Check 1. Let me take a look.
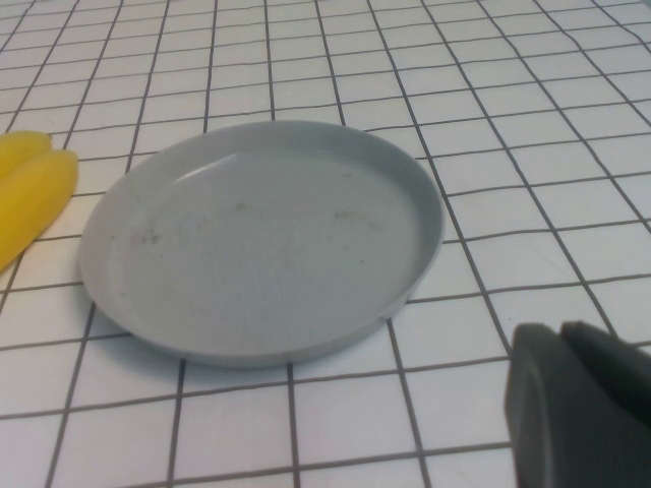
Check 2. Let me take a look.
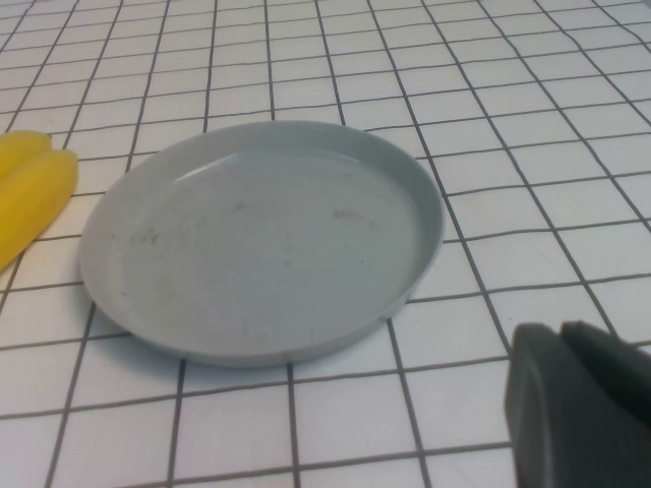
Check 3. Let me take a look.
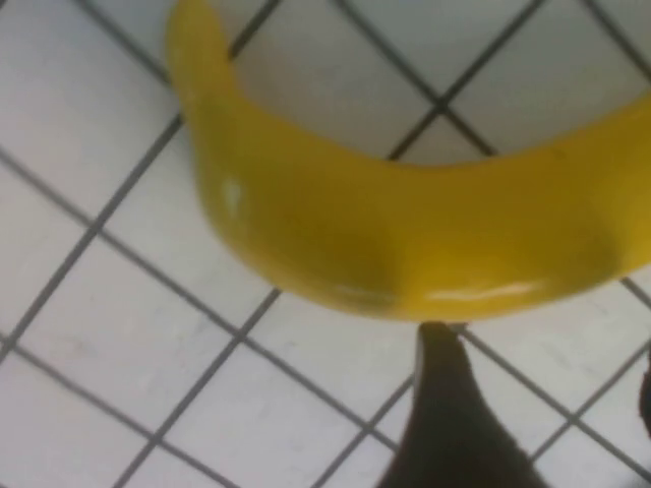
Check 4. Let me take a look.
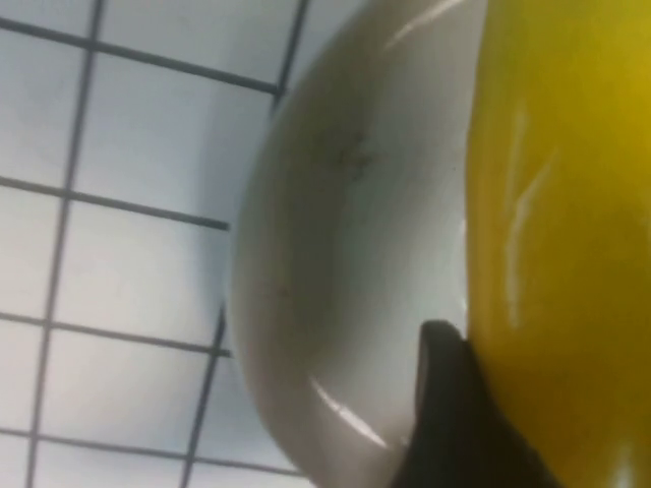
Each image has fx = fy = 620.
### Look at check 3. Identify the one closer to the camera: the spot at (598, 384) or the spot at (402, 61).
The spot at (402, 61)

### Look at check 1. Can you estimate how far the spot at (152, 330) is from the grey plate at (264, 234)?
3.3 in

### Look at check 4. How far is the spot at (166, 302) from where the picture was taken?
7.2 in

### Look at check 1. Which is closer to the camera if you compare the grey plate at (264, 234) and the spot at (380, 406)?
The spot at (380, 406)

